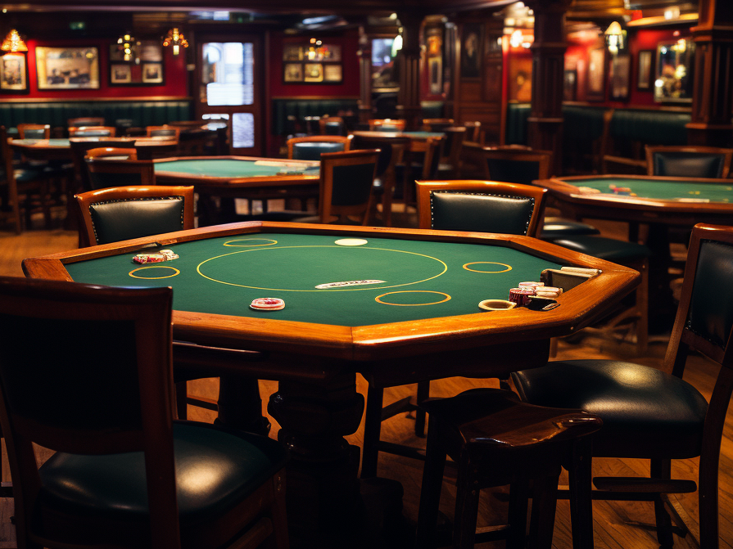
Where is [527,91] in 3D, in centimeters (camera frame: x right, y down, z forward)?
(278, -317, 1514)

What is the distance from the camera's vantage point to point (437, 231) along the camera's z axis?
3.23m

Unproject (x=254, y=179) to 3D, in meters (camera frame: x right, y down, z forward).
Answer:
(-0.69, -0.58, 5.30)

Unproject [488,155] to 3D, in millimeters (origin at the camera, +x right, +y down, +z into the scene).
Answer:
(748, -730, 5361)

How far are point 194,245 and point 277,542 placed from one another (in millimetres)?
1398

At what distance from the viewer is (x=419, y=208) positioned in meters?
3.59

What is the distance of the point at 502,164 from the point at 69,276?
3446mm

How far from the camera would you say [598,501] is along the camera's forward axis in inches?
116

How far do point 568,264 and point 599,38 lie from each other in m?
12.9

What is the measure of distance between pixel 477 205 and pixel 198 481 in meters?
2.17

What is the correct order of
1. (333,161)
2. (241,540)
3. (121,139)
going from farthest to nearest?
(121,139), (333,161), (241,540)

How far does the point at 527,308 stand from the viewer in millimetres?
2095

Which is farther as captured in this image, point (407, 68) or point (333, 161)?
point (407, 68)

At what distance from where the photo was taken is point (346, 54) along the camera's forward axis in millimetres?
16633

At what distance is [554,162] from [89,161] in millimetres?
6111

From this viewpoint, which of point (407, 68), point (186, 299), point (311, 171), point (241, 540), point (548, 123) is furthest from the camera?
point (407, 68)

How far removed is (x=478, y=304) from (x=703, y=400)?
0.65 meters

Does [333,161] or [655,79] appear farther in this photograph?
[655,79]

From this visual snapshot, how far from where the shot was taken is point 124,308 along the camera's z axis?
57.4 inches

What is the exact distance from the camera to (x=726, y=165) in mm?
5867

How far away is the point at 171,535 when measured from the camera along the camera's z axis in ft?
5.15

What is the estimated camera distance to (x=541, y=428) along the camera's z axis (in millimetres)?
1898

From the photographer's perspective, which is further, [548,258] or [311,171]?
[311,171]
